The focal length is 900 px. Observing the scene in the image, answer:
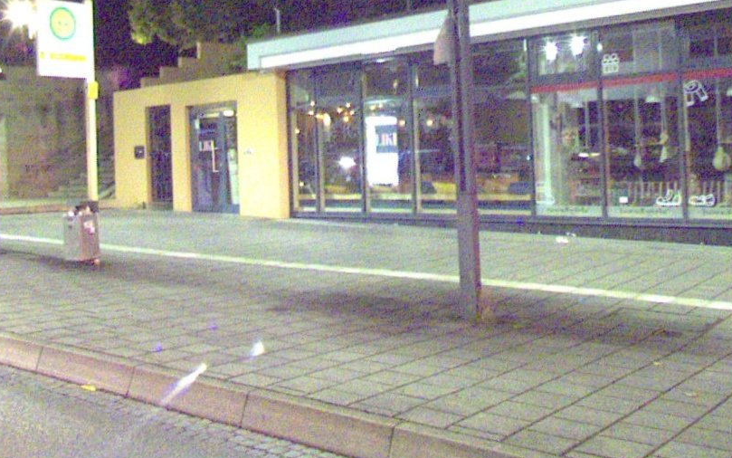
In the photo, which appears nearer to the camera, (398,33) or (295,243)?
(295,243)

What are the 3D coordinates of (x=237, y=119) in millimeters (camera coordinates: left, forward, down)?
(2514, 17351, -2078)

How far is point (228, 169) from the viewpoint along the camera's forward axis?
18.0 meters

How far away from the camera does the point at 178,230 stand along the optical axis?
49.5 feet

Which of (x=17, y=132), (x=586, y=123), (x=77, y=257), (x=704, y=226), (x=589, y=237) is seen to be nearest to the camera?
(x=77, y=257)

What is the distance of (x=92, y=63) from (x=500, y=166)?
354 inches

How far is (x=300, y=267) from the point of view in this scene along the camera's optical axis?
1054 cm

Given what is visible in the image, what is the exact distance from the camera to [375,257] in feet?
37.1

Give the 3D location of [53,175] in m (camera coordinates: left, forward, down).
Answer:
(8.40, 23.57, -1.37)

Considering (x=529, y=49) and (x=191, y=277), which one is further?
(x=529, y=49)

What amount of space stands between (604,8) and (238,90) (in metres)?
7.75

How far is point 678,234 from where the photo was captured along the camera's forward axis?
1237 cm

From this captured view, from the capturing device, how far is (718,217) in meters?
12.0

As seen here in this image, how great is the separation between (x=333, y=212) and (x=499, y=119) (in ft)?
18.2

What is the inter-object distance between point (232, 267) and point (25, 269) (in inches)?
97.7

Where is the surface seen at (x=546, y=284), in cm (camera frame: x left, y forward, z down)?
(-173, 915, 51)

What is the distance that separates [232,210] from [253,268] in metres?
7.36

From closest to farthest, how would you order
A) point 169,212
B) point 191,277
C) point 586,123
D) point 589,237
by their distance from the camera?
point 191,277, point 589,237, point 586,123, point 169,212

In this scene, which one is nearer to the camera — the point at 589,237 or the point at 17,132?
the point at 589,237

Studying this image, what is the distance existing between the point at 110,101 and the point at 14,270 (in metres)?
15.1

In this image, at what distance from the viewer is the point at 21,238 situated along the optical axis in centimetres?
1408

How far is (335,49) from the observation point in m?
15.1

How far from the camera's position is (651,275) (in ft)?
31.2
